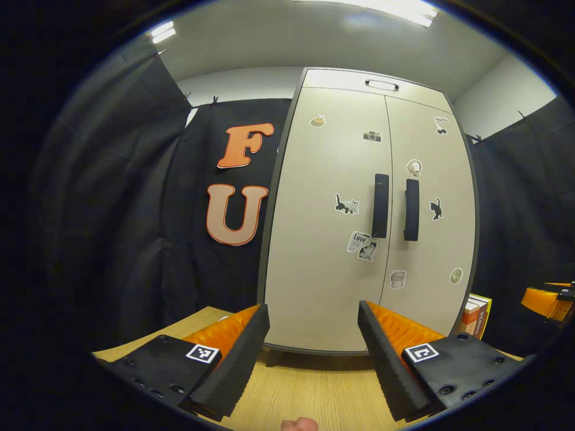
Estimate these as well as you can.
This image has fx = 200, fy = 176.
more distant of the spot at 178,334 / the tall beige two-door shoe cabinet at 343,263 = The spot at 178,334
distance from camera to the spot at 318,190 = 15.5 inches
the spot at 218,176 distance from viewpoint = 36.3 inches
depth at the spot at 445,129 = 13.7 inches
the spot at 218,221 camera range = 35.3 inches
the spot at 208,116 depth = 39.2 inches
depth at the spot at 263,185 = 35.0 inches
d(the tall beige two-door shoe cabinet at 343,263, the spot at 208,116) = 48.0 inches
